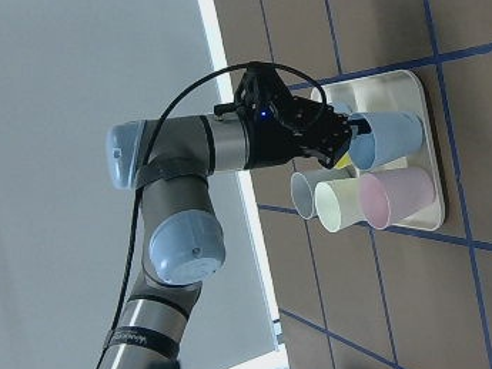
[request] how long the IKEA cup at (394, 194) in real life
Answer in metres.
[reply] about 0.097 meters
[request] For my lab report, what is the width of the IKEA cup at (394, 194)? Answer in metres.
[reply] about 0.068 meters
